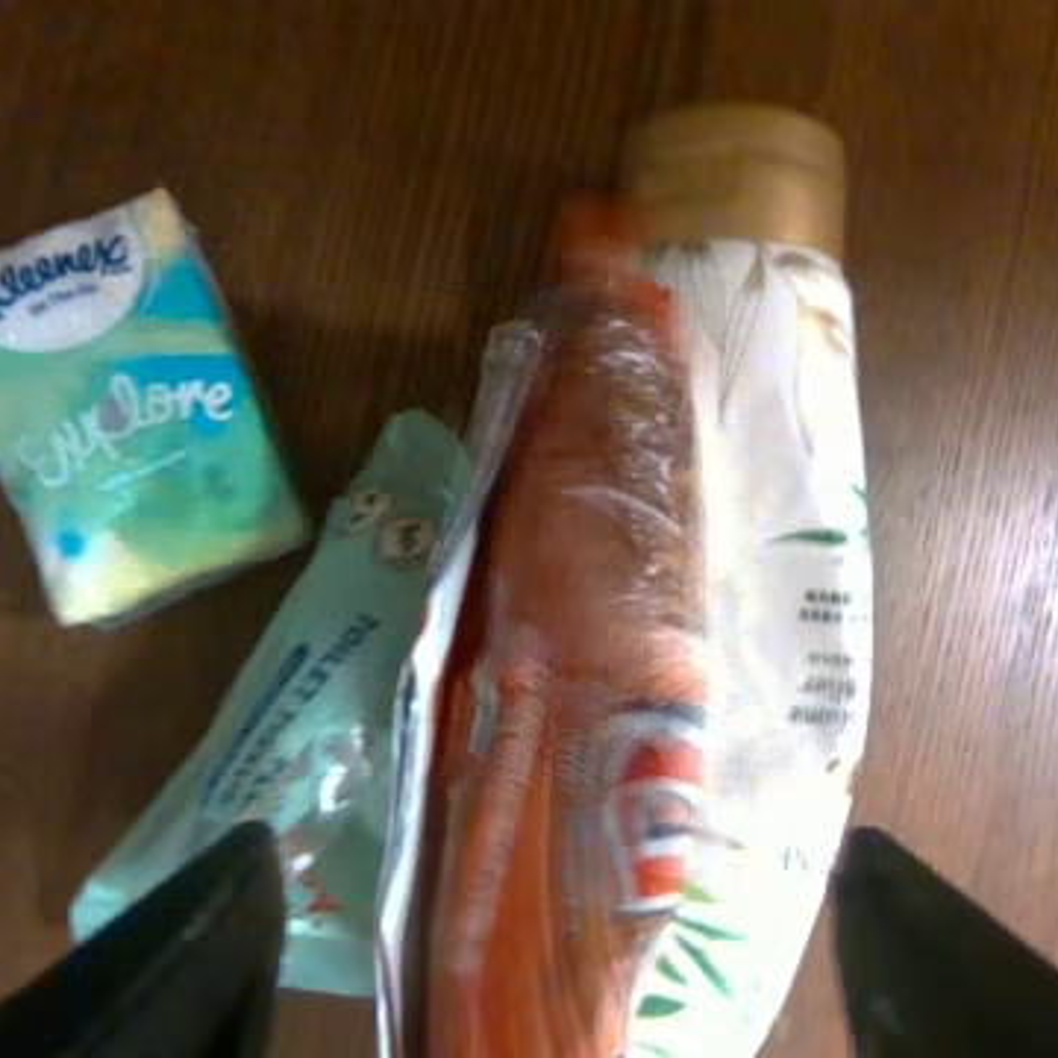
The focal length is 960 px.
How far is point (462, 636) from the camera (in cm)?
17.9
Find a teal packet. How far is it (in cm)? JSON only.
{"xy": [80, 321], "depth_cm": 19.2}
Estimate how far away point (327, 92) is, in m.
0.228
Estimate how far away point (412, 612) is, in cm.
19.0
